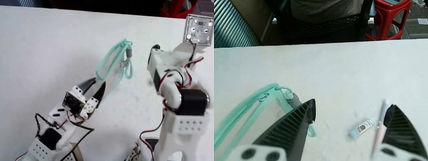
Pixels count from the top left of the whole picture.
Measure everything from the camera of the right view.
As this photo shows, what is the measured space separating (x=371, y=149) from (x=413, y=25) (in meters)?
1.441

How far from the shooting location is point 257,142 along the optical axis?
77mm

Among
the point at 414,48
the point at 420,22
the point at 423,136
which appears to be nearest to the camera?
the point at 423,136

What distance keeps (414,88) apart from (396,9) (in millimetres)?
736

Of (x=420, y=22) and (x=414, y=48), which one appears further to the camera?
(x=420, y=22)

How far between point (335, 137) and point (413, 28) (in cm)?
141.8

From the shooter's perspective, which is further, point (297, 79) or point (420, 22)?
point (420, 22)

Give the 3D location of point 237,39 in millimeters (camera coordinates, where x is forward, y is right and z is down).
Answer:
(922, -524, -253)

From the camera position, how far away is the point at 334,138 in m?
0.332

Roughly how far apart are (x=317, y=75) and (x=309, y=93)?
56 mm

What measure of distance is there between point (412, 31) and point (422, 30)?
0.089 meters

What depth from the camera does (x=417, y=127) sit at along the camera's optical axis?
331 mm

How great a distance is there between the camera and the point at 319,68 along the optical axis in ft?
1.403

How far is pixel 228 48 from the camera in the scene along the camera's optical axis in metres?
0.488

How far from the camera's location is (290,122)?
3.92 inches

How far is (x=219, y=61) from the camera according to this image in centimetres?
46.8

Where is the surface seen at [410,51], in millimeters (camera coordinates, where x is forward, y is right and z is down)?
(435, 248, -84)

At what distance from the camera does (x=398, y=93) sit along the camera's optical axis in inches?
14.71

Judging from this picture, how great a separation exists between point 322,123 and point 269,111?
135 mm

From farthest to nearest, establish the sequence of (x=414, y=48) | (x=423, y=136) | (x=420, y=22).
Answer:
(x=420, y=22) → (x=414, y=48) → (x=423, y=136)

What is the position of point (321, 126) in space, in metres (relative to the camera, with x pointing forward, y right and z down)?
(0.347, -0.005, 0.106)

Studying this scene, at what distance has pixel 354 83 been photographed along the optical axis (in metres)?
0.396

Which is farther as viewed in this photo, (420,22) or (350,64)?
(420,22)
